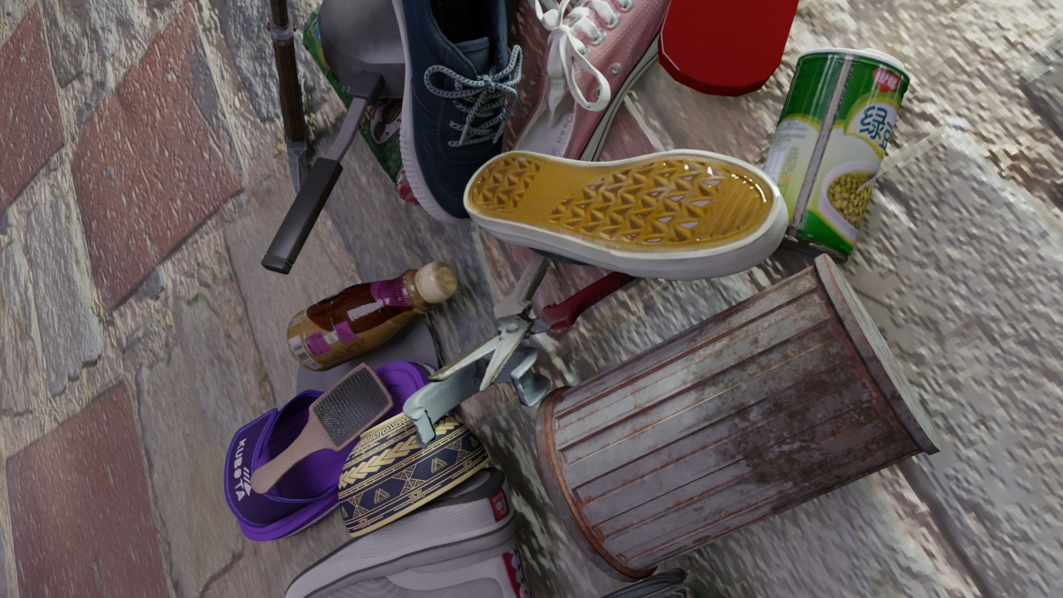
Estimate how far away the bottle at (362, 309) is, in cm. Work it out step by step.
Edge pixels: (291, 353), (454, 271)
True size across the line of sight ~ 15.7 cm
Size in the image = sqrt((454 - 291)**2 + (353 - 271)**2) = 182 px
Focal length ~ 760 px
Distance = focal length * true size / size in the image = 760 * 15.7 / 182 = 65.6 cm
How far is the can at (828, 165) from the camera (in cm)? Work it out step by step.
Edge pixels: (860, 49), (796, 241)
True size across the line of sight ~ 12.6 cm
Size in the image = sqrt((860 - 796)**2 + (241 - 49)**2) = 202 px
Distance = focal length * true size / size in the image = 760 * 12.6 / 202 = 47.4 cm
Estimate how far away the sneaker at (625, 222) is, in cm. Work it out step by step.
Edge pixels: (468, 214), (787, 214)
True size across the line of sight ~ 21.5 cm
Size in the image = 787 - 468 = 319 px
Distance = focal length * true size / size in the image = 760 * 21.5 / 319 = 51.2 cm
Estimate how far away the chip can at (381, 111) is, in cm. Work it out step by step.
Edge pixels: (305, 24), (419, 204)
True size across the line of sight ~ 19.5 cm
Size in the image = sqrt((419 - 305)**2 + (204 - 24)**2) = 213 px
Distance = focal length * true size / size in the image = 760 * 19.5 / 213 = 69.6 cm
